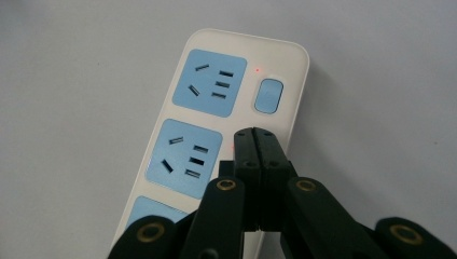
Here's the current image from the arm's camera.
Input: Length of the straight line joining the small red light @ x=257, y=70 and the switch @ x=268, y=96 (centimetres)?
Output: ~1.6 cm.
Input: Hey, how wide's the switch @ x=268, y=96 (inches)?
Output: ~0.4 in.
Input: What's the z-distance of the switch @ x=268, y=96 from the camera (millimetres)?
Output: ~117 mm.
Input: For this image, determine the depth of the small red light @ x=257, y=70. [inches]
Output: ~4.8 in.
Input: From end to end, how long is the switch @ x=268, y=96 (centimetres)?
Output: ~1.8 cm.
